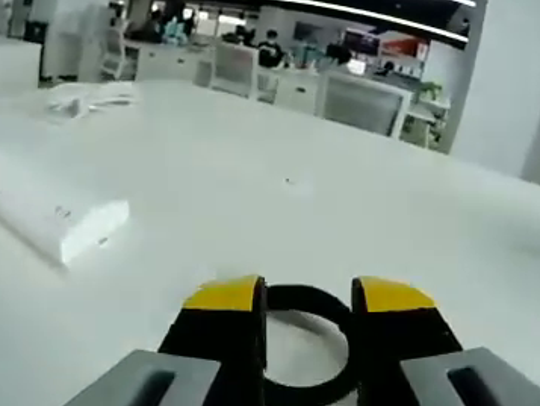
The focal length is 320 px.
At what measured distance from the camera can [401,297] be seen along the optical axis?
10.5cm

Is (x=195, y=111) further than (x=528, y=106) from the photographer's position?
No

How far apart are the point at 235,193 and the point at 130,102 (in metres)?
0.427

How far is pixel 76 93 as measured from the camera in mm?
540

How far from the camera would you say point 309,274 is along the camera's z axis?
29.4cm

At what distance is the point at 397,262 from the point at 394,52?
5190 millimetres

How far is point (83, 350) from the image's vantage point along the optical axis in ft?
0.537

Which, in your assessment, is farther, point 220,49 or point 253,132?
point 220,49

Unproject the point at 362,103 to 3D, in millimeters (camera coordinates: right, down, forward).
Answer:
(441, -471, 1441)

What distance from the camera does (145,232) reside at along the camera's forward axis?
11.81 inches

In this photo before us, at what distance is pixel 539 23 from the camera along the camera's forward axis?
5.118ft

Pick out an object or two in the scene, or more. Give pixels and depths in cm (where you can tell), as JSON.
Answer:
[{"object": "desk", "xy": [463, 249], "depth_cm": 37.5}, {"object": "black coiled cable", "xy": [310, 349]}, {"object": "power strip", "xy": [40, 205], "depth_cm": 23.7}]

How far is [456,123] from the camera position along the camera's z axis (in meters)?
2.206

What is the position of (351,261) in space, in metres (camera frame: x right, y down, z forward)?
(0.083, 0.063, 0.324)

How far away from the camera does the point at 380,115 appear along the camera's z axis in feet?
4.678

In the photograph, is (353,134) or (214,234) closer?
(214,234)

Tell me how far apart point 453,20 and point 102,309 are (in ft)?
18.115

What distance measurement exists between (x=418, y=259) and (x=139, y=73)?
327.8cm
